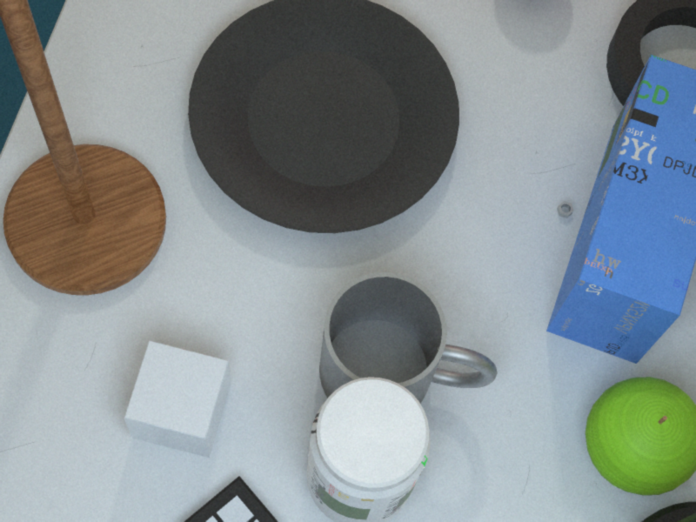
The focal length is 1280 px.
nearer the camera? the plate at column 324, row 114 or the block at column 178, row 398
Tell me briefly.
The block is closer.
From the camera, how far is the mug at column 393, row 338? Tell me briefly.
It's roughly 33.0 inches from the lens.
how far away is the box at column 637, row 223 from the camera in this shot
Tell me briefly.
Around 30.4 inches.
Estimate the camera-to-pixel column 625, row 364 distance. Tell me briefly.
Depth: 33.2 inches.
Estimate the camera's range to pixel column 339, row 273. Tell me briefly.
Somewhere near 33.7 inches.
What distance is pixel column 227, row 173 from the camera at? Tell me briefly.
It's about 34.0 inches away.
